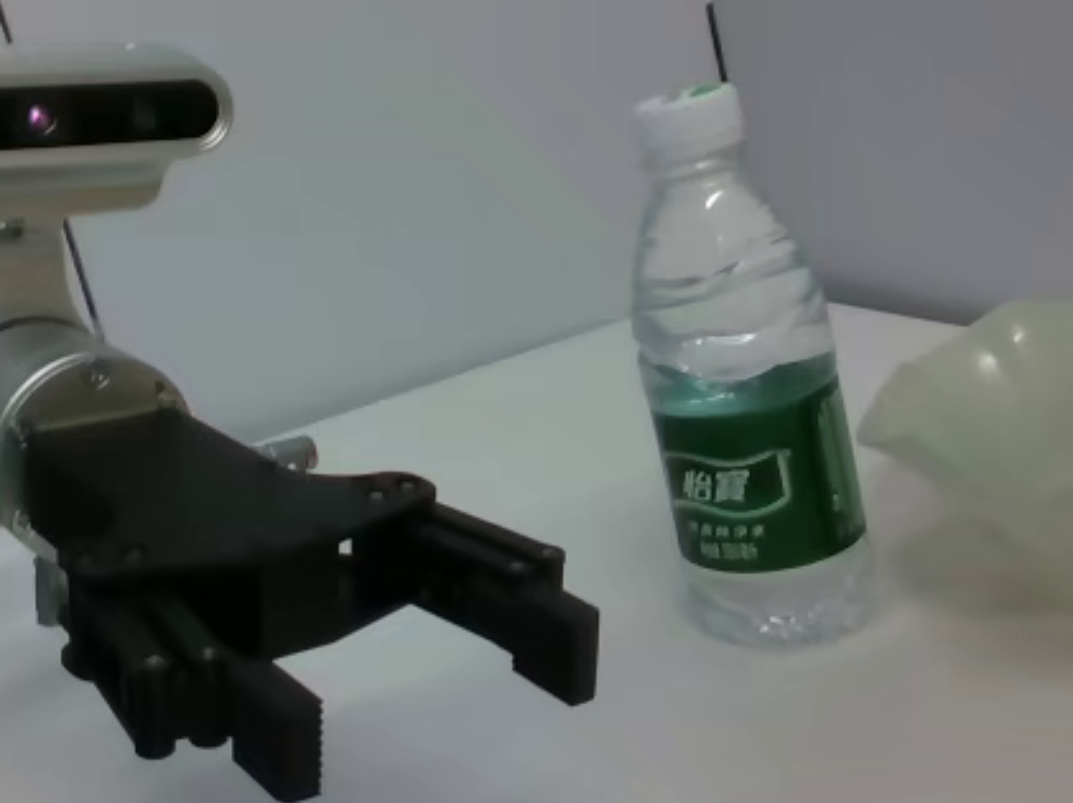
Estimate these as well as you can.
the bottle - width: 2.3 inches
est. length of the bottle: 7.1 inches
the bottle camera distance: 18.6 inches
